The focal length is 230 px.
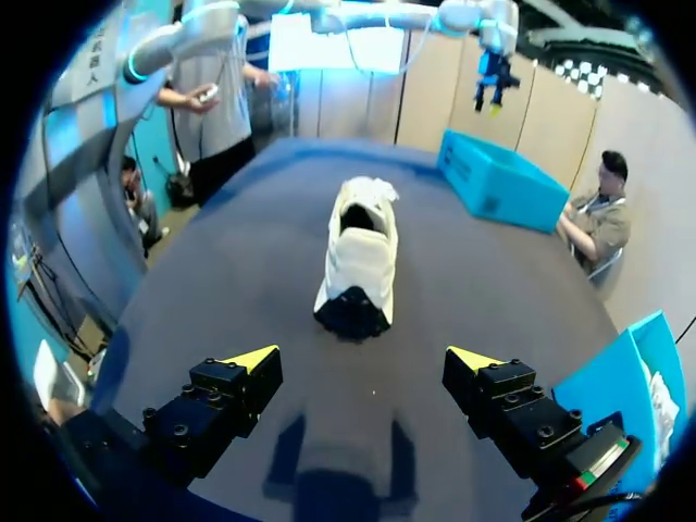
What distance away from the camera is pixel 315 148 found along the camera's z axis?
0.768 m

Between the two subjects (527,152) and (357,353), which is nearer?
(357,353)

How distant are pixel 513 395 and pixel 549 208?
0.622 meters

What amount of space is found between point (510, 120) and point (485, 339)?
2.528 meters

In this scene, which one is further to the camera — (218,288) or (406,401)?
(218,288)

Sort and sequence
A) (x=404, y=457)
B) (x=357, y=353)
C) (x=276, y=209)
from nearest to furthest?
(x=404, y=457)
(x=357, y=353)
(x=276, y=209)

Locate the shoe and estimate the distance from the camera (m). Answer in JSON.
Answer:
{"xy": [356, 255], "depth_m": 0.189}

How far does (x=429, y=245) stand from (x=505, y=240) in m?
0.202

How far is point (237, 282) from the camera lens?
28.9cm

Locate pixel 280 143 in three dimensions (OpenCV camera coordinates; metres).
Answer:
(-0.356, -0.531, 0.828)

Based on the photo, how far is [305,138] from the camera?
884 mm

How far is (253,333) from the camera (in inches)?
9.36

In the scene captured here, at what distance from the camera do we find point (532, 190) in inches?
16.60

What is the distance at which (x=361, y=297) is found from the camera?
0.203 meters

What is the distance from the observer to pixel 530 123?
1.562 meters

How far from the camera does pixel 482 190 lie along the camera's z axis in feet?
1.468

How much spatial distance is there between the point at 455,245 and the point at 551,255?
29.7cm

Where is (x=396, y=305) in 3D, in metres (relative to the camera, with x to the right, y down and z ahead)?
(0.042, 0.048, 0.289)
